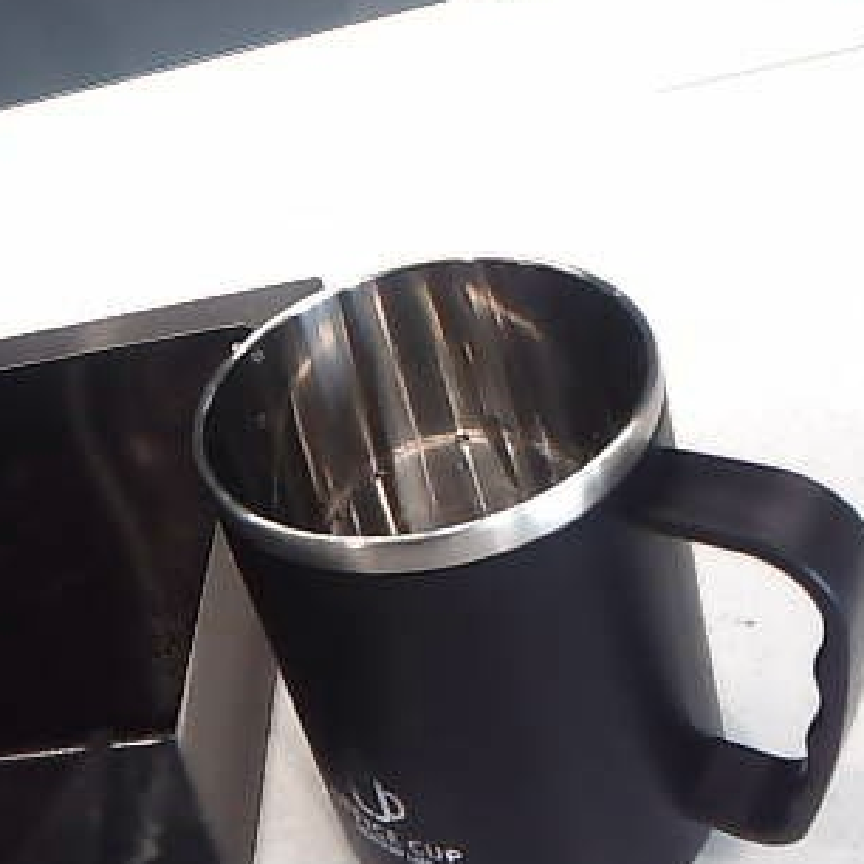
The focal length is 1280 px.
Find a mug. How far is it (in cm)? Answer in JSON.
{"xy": [481, 594], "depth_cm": 20.0}
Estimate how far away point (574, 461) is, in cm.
25.5
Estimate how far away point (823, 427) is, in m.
0.350
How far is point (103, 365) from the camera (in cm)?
48.1
